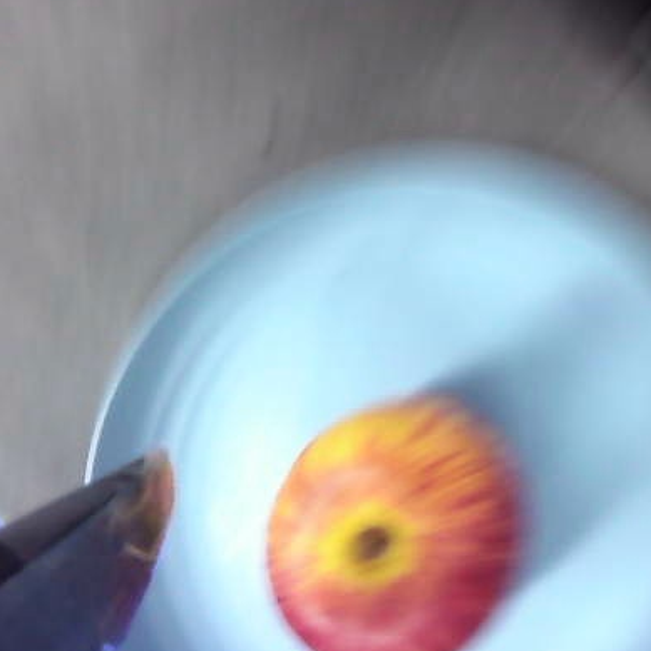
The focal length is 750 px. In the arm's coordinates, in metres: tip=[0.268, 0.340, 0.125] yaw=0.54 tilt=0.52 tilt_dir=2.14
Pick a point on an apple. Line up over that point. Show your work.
Apple: pixel (397, 519)
Going straight down, the gripper lands at: (439, 463)
Gap right in the image: about -0.010 m
Gap up in the image: about -0.013 m
Image right, in the arm's axes = (cos(yaw), sin(yaw)) = (cos(0.54), sin(0.54)) = (0.858, 0.514)
Image up, in the arm's axes = (-sin(yaw), cos(yaw)) = (-0.514, 0.858)
Move = gap right * image right + gap up * image up = -0.010 * (0.858, 0.514) + (-0.013) * (-0.514, 0.858) = (-0.002, -0.016) m
Goal = tip + move = (0.268, 0.340) + (-0.002, -0.016) = (0.266, 0.324) m
Length of the move = sqrt((-0.002)^2 + (-0.016)^2) = 0.016 m
Lined up already (within 0.02 m)? 0.016 < 0.02, so yes
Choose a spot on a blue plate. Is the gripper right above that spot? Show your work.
Blue plate: pixel (389, 273)
Going straight down, the gripper lands at: (439, 463)
Gap right in the image: about -0.018 m
Gap up in the image: about 0.060 m
Image right, in the arm's axes = (cos(yaw), sin(yaw)) = (cos(0.54), sin(0.54)) = (0.858, 0.514)
Image up, in the arm's axes = (-sin(yaw), cos(yaw)) = (-0.514, 0.858)
Move = gap right * image right + gap up * image up = -0.018 * (0.858, 0.514) + 0.060 * (-0.514, 0.858) = (-0.046, 0.042) m
Goal = tip + move = (0.268, 0.340) + (-0.046, 0.042) = (0.222, 0.382) m
Length of the move = sqrt((-0.046)^2 + 0.042^2) = 0.062 m
Lined up (within 0.02 m)? 0.062 >= 0.02, so no
